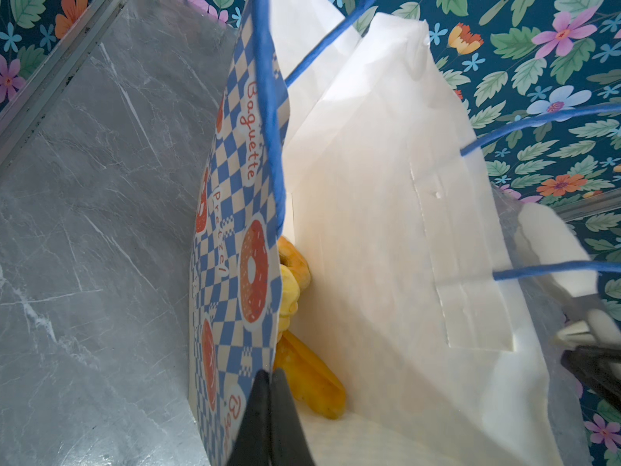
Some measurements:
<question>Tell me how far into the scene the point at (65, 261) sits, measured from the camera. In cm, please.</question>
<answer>approx. 25.9 cm</answer>
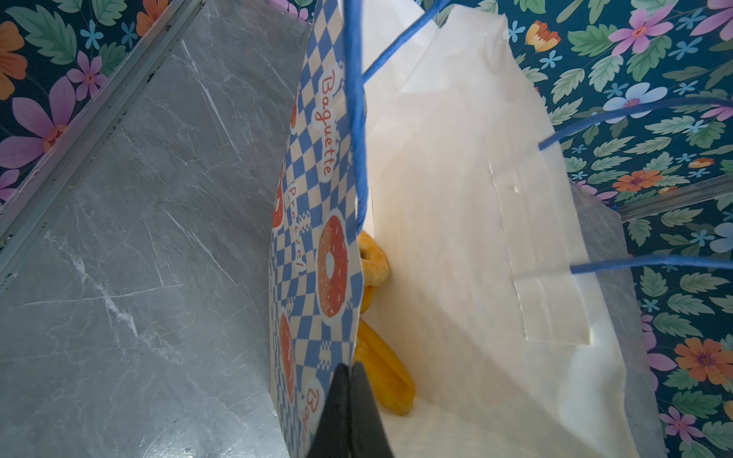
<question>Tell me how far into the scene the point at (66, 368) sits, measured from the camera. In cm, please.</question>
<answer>approx. 24.7 cm</answer>
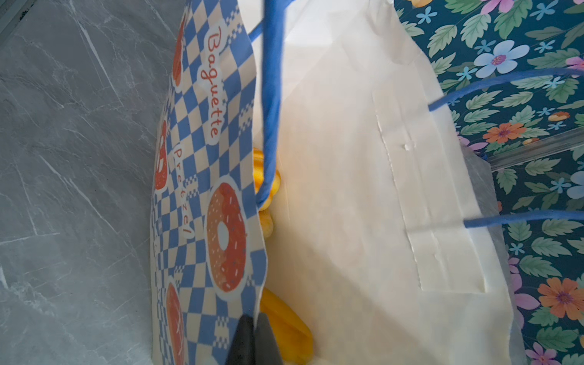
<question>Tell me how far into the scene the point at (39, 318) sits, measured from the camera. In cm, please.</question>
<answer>approx. 22.7 cm</answer>
